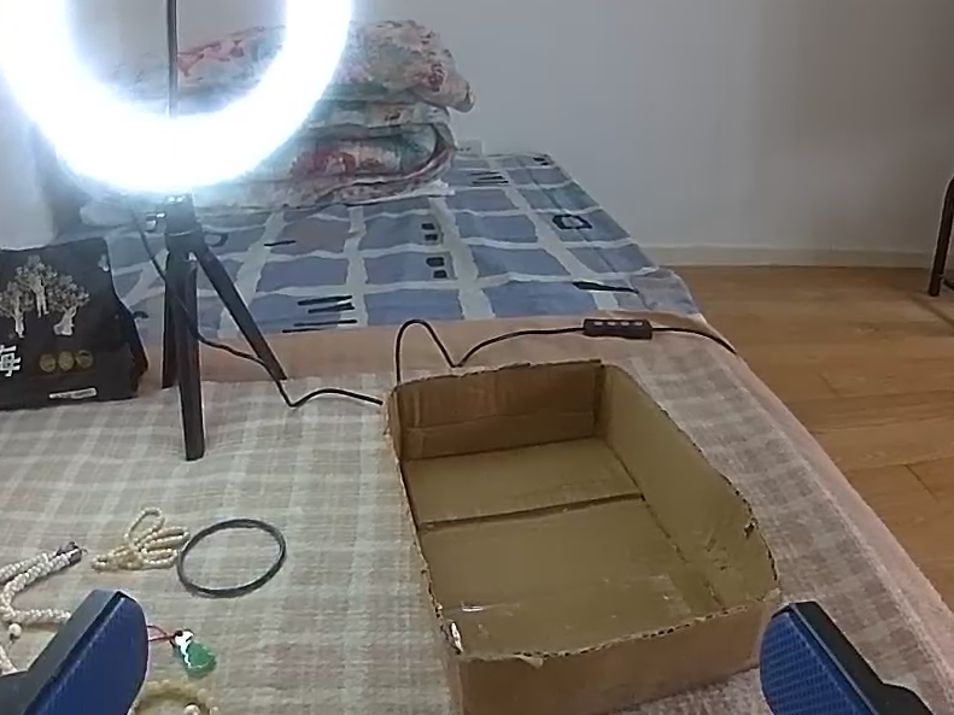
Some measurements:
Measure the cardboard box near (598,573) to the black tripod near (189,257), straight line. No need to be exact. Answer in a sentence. distance from the cardboard box near (598,573) to the black tripod near (189,257) is roughly 39 cm
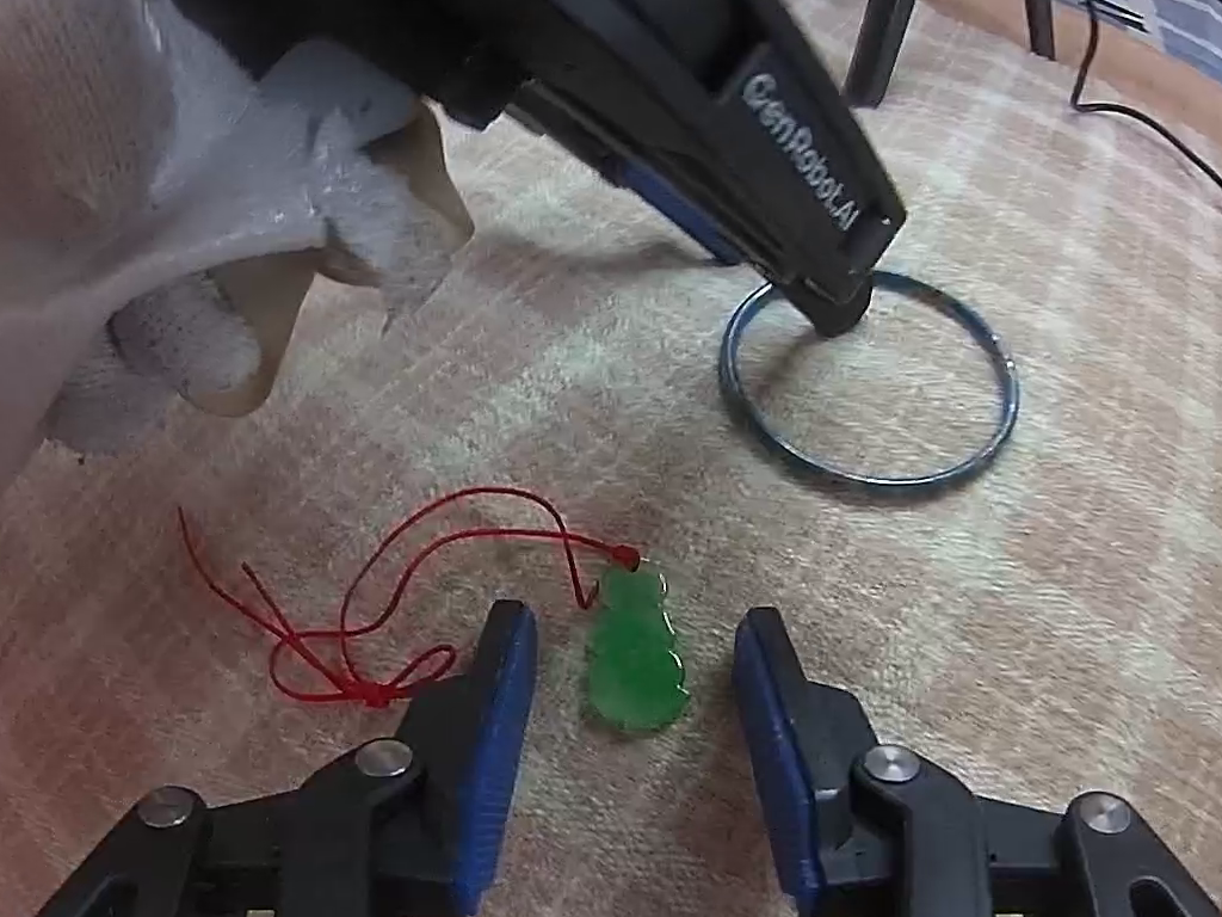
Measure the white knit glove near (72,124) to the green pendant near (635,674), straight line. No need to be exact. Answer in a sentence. distance from the white knit glove near (72,124) to the green pendant near (635,674) is roughly 12 cm
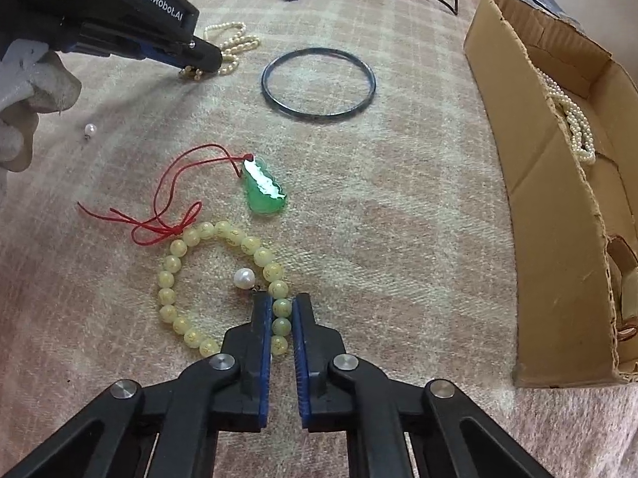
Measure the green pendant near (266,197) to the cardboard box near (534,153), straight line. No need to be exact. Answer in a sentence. distance from the green pendant near (266,197) to the cardboard box near (534,153) is roughly 13 cm
